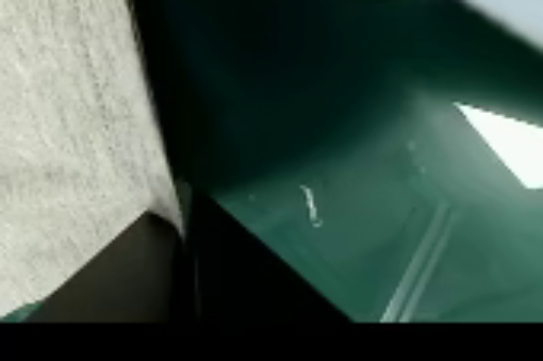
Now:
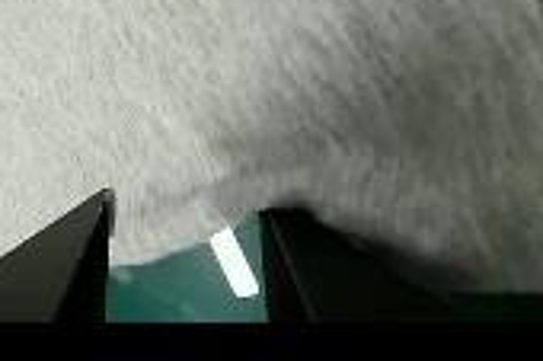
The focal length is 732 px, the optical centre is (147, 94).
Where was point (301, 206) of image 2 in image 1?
on the gripper
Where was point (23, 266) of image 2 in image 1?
on the gripper
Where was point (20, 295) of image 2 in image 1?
on the gripper
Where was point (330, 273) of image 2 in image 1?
on the gripper
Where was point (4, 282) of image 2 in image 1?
on the gripper
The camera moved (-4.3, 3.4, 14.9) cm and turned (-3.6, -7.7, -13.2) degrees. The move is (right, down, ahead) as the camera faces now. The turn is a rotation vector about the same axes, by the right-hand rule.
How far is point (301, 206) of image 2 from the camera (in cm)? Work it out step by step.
Same point in image 1: it moves with the camera, so can't triangulate
Depth by eye ≈ 15.8 cm
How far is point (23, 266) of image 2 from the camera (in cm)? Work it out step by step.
Same point in image 1: it moves with the camera, so can't triangulate
Depth by eye ≈ 12.4 cm
